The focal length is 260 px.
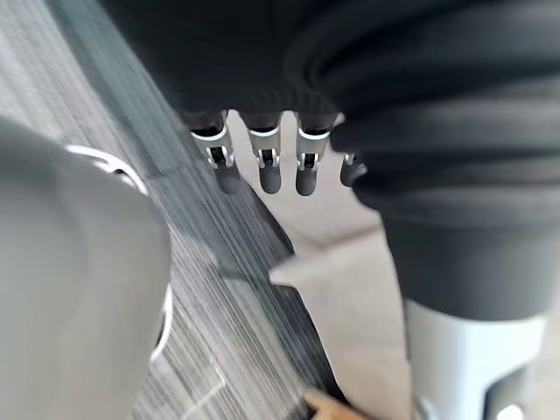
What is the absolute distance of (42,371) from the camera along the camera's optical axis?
13.7 cm

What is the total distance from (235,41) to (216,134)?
0.068 metres

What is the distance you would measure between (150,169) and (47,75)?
22.3 cm

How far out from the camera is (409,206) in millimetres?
60

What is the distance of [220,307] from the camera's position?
0.585 meters

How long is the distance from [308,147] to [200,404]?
2.041 feet

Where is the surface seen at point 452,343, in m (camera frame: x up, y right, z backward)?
(-0.032, 0.043, -0.068)

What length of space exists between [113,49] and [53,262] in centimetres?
55.3

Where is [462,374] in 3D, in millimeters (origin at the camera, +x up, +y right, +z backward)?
(-41, 46, -70)

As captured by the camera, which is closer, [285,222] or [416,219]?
[416,219]

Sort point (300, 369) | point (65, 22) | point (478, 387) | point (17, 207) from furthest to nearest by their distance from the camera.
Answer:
point (300, 369) → point (65, 22) → point (17, 207) → point (478, 387)

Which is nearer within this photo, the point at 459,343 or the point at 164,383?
the point at 459,343

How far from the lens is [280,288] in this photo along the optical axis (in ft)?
2.168

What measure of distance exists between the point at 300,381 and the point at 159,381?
33.6 cm

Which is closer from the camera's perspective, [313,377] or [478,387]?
[478,387]

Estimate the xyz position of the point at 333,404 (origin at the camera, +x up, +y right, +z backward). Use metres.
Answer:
(-0.456, 0.115, -0.649)

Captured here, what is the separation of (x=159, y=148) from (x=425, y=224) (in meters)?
0.579

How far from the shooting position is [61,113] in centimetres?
46.4

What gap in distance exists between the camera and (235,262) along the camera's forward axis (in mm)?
608

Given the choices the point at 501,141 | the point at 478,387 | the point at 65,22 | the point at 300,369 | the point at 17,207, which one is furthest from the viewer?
the point at 300,369

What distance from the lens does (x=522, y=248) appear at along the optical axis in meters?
0.055

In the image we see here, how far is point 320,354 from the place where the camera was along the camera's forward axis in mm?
708

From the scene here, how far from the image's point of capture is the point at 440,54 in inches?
1.75
